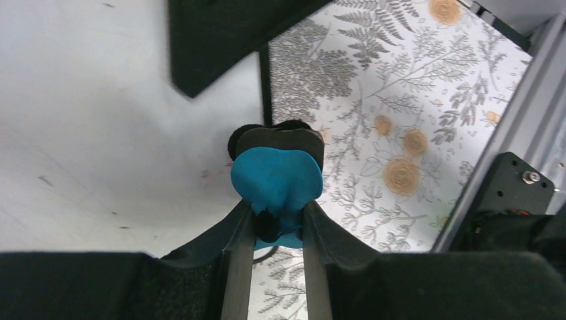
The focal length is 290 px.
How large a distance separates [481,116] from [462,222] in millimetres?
125

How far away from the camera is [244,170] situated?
0.348 ft

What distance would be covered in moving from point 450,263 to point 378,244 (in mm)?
261

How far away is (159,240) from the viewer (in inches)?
6.51

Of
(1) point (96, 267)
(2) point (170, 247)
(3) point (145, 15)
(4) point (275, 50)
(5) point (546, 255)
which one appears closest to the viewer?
(1) point (96, 267)

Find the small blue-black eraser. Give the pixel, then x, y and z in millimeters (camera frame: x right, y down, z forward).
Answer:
(277, 175), at (-3, 5, 110)

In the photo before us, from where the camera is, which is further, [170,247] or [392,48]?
[392,48]

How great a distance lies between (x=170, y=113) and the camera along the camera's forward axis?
0.122 m

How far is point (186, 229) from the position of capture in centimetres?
16.8

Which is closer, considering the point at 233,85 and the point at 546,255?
the point at 233,85

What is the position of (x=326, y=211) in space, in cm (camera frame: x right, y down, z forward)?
(4.0, 4.7, 27.2)

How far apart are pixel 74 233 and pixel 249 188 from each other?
0.338 feet

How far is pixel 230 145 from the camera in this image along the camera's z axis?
132 millimetres

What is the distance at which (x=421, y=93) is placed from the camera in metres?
0.315

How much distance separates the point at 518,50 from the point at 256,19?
0.398 meters

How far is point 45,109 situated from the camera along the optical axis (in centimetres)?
10.4

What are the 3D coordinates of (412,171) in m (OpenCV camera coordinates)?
(0.133, 0.010, 0.295)

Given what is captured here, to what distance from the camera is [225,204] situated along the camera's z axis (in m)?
0.165
